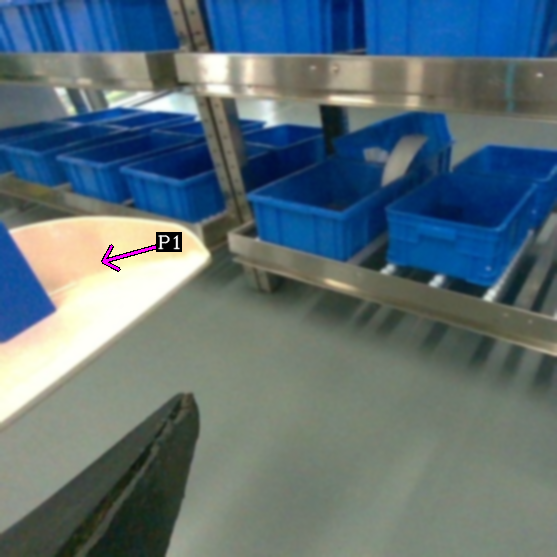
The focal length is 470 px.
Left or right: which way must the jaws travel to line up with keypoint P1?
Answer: Left
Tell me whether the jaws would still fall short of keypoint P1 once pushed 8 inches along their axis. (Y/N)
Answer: Y
